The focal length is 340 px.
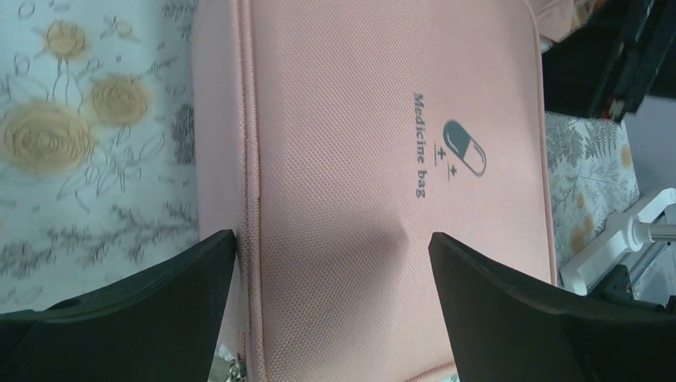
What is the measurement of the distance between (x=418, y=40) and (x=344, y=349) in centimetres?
15.8

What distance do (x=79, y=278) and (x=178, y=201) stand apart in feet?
0.210

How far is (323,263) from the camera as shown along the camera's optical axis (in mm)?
144

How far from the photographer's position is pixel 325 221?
0.145 m

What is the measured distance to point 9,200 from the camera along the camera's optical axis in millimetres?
169

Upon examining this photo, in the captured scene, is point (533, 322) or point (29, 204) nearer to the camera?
point (533, 322)

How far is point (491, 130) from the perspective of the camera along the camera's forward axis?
208 mm

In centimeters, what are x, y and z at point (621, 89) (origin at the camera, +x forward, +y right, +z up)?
(23.3, 19.4, 7.3)

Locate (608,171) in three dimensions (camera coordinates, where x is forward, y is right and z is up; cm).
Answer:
(52.6, 41.8, 3.6)

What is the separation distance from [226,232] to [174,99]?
0.390ft

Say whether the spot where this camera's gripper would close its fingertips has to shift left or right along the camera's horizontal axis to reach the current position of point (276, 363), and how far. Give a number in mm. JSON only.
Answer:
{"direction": "left", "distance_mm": 22}

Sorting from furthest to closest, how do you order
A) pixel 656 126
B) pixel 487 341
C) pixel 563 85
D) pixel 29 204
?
1. pixel 656 126
2. pixel 563 85
3. pixel 29 204
4. pixel 487 341

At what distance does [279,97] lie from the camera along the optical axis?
139 millimetres

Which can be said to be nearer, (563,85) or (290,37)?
(290,37)

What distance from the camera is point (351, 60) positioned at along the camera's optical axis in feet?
0.519

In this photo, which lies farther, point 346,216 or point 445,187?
point 445,187

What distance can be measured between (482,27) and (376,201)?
0.138 meters

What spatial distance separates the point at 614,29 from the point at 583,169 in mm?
315

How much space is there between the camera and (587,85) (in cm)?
23.9

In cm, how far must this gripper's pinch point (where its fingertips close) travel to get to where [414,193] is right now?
4.9

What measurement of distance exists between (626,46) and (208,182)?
10.99 inches

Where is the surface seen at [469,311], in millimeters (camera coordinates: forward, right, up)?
(106, 40, -36)

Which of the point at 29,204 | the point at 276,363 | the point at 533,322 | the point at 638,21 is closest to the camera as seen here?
the point at 533,322

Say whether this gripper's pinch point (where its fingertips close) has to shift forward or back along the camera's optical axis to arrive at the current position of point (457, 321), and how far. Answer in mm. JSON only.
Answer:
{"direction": "back", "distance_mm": 34}

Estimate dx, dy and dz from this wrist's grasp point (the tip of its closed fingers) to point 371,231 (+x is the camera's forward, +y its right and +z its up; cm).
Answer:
(0.7, 1.6, 0.2)

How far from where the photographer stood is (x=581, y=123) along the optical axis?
48.7 centimetres

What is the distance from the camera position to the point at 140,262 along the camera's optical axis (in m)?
0.197
